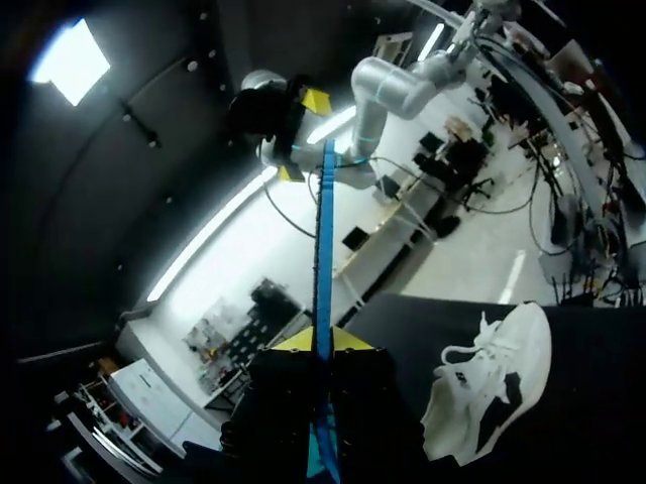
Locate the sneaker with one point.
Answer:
(494, 385)

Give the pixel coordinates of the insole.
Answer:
(323, 253)

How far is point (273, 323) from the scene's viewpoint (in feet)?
8.764

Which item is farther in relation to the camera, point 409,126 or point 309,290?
point 409,126

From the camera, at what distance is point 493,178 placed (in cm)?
228.1

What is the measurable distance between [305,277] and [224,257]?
1.312 meters

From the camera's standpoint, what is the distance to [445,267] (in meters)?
2.017

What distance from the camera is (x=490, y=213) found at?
1866mm

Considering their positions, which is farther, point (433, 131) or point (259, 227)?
point (433, 131)

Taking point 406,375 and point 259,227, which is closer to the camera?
point 406,375

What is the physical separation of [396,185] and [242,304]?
307.6 cm

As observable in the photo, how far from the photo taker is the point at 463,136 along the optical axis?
2.809m

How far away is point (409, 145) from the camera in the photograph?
3.691 metres

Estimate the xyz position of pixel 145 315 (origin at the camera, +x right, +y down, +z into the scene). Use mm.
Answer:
(-3234, 1233, 2729)

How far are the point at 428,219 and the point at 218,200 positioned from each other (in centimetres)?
355.1

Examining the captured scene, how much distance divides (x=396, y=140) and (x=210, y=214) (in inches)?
141.18

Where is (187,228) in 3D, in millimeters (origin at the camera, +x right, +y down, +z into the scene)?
(-2099, -294, 2799)

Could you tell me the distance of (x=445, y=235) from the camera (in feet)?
8.426

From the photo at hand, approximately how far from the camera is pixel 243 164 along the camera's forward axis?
299.1 cm
